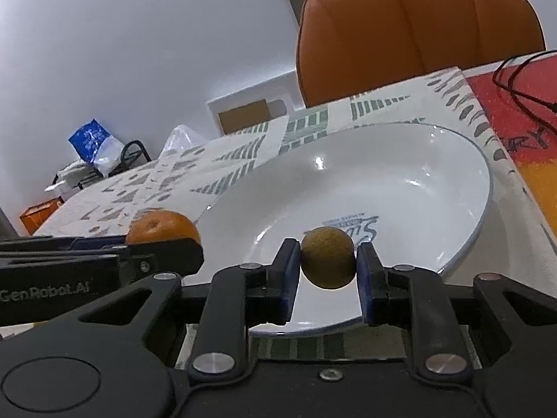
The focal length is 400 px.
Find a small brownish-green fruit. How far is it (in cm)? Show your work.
Position in the image: (328, 257)
Edges: (326, 226), (329, 289)
Apparent size = sqrt((329 - 326)^2 + (289 - 226)^2) = 63 px
Real size: about 2.2 cm
Depth = focal length * real size / apparent size = 400 * 2.2 / 63 = 14.0 cm
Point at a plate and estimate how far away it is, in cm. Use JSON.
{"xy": [426, 165], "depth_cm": 27.0}
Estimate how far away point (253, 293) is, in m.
0.09
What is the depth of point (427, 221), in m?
0.24
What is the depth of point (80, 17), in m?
1.61
